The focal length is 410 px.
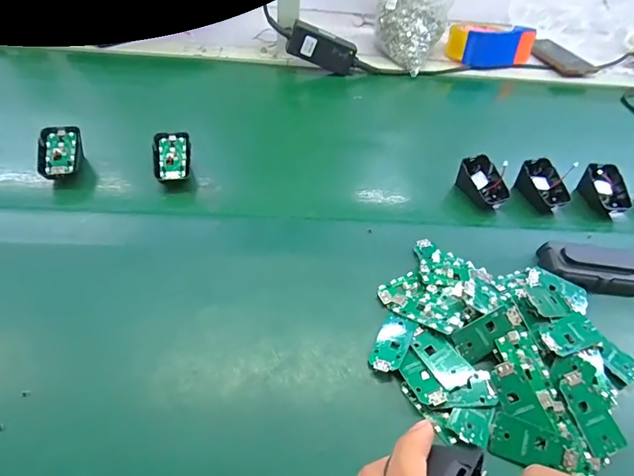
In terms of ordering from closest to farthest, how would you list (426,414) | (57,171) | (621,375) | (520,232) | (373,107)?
(426,414), (621,375), (57,171), (520,232), (373,107)

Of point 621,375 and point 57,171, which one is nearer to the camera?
point 621,375

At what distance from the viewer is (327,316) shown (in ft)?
1.304

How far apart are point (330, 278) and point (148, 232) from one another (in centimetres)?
20.5

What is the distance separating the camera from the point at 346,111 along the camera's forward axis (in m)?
0.783

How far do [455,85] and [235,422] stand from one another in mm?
749

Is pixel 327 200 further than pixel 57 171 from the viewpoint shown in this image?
Yes

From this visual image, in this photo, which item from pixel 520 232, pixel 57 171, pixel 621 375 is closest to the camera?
pixel 621 375

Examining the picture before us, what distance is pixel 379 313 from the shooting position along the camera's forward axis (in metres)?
0.403

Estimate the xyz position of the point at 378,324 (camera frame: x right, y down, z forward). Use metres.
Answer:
(0.059, 0.082, 0.395)

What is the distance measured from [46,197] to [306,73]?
0.481m

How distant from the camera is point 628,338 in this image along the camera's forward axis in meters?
0.414

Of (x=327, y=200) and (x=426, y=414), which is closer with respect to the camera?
(x=426, y=414)

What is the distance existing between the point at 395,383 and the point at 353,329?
0.061m

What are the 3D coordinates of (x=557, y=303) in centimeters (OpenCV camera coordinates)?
(23.6, 6.4, 40.5)

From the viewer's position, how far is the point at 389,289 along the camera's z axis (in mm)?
420

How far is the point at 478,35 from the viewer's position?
795mm

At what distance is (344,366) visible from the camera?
1.203ft

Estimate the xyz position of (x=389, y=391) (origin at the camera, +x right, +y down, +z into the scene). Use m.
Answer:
(0.063, 0.132, 0.356)

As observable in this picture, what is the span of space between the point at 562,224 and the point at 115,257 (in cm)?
54.3

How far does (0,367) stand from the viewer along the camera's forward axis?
340 mm

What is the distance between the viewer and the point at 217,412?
33.1 centimetres

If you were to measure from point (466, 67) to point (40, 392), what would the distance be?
0.821 meters
